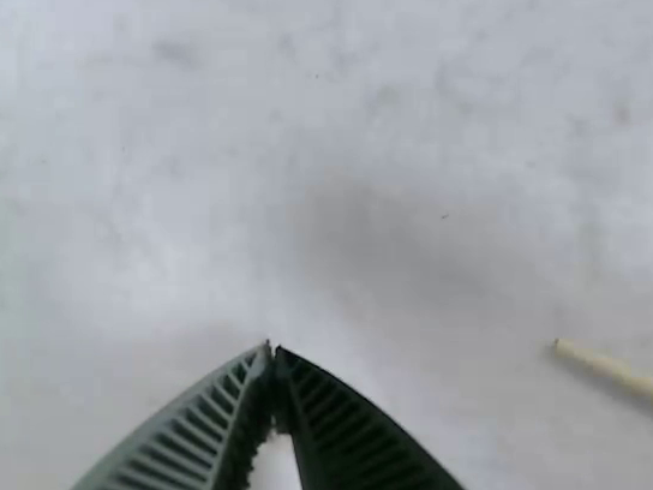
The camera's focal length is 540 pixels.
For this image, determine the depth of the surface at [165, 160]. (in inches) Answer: Its depth is about 6.0 in.
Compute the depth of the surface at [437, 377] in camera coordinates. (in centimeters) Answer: It's about 13.2 cm away.
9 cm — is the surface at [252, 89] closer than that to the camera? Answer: no
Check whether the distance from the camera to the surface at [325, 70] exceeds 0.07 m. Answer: yes
